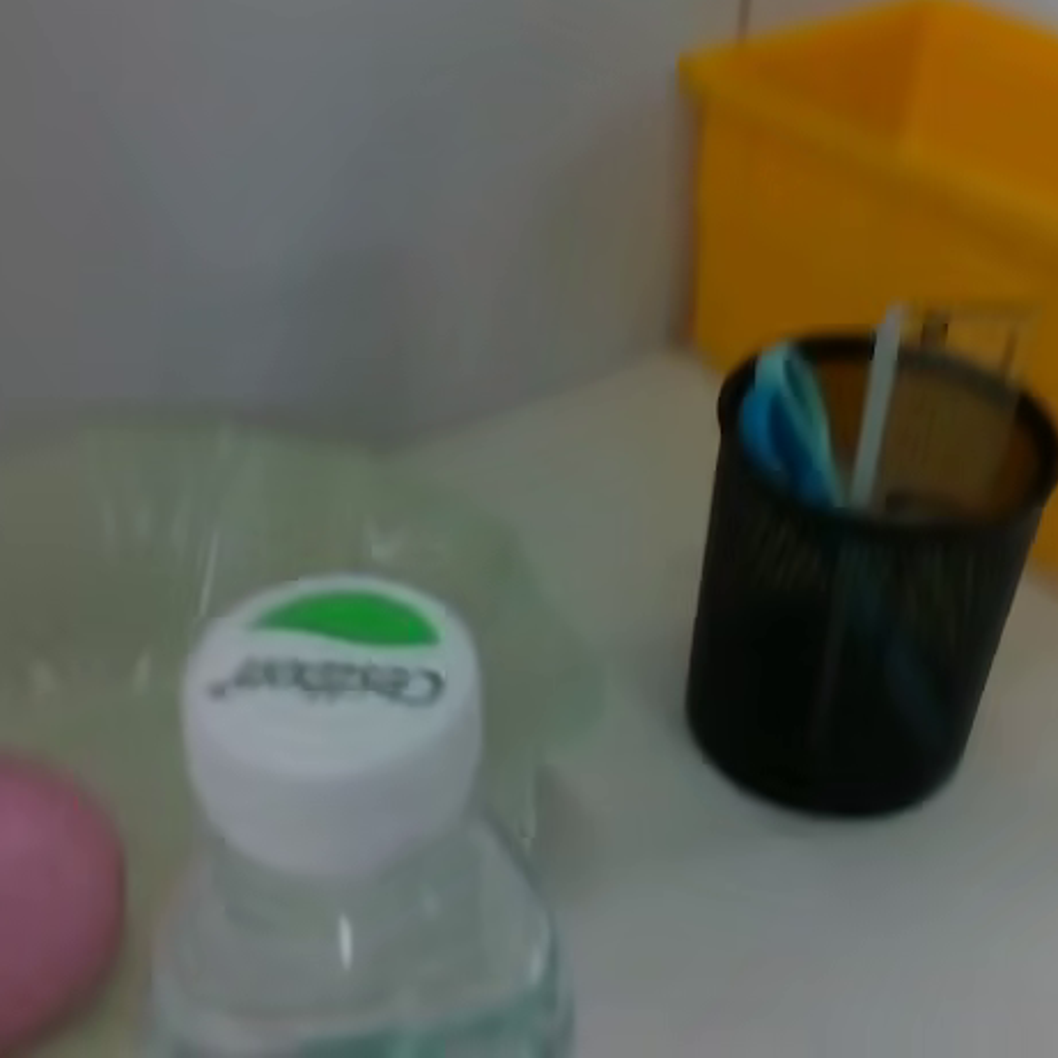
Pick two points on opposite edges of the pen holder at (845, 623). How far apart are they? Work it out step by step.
Physical span ~ 7.2 cm
Opposite edges: (706, 563), (1011, 597)
Span in pixels = sqrt((1011 - 706)**2 + (597 - 563)**2) = 307 px
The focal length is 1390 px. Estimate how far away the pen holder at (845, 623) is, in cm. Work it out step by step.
Distance from the camera = focal length * physical span / span in pixels = 1390 * 7.2 / 307 = 32.6 cm
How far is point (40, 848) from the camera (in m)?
0.29
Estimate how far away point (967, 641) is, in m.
0.33
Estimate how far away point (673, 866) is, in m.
0.35
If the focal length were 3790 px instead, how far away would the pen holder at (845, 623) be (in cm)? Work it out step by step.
Distance from the camera = focal length * physical span / span in pixels = 3790 * 7.2 / 307 = 88.9 cm
